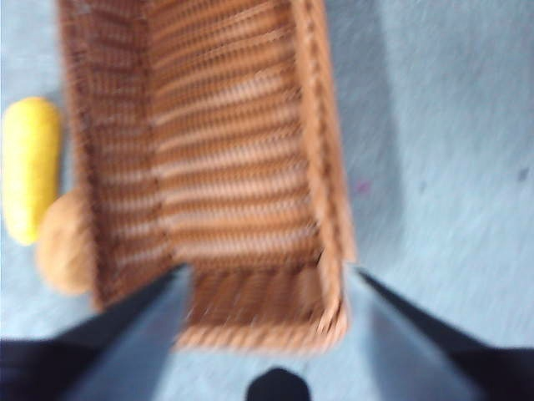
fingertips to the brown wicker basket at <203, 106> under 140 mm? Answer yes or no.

no

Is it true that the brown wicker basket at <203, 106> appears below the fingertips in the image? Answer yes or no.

no

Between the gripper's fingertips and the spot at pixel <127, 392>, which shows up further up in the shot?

the gripper's fingertips

